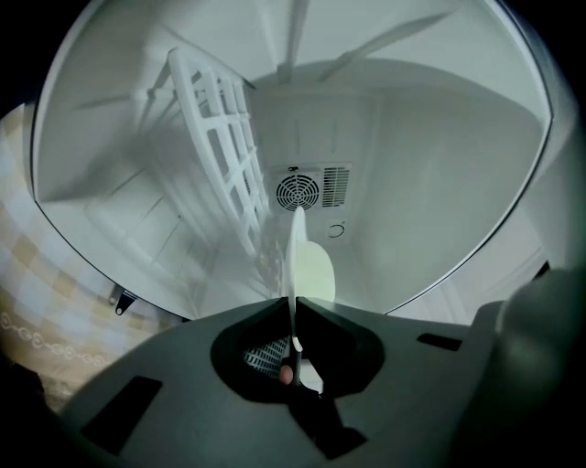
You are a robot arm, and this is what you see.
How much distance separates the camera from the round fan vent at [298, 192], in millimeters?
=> 241 mm.
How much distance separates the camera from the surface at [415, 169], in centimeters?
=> 13.1 cm.
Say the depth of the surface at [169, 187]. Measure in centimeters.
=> 21.2 cm.
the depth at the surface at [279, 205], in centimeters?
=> 26.3 cm.
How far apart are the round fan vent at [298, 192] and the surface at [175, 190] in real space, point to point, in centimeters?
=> 24.4 cm.
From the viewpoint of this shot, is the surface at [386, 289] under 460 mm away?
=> Yep.
